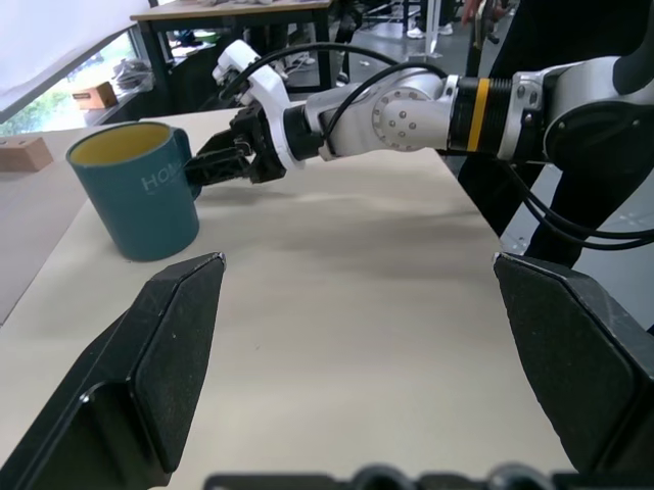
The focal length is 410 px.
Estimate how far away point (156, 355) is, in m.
0.064
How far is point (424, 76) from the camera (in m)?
0.311
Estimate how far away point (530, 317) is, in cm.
8.4
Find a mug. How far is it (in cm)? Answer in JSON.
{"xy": [128, 165], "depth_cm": 29.0}
